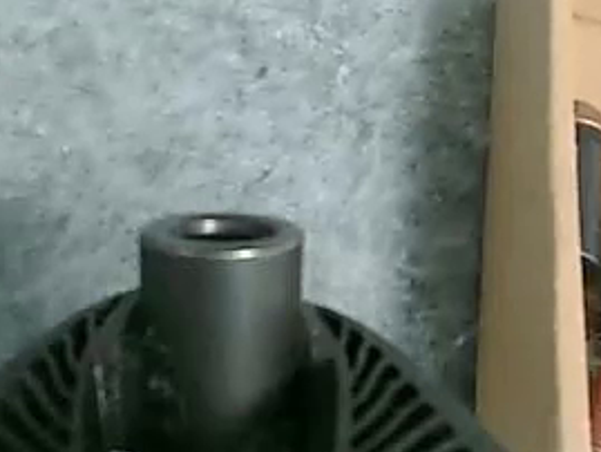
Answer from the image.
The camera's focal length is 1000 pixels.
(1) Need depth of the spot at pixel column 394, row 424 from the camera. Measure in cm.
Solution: 10.5 cm
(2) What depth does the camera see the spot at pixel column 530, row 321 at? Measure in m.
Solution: 0.187 m
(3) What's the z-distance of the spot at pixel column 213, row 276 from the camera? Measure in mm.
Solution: 114 mm
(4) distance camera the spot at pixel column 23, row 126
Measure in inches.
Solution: 8.3 in
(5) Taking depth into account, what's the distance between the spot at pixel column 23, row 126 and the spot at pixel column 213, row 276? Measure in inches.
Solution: 4.4 in
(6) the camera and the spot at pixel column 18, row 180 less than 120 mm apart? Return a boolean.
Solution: false
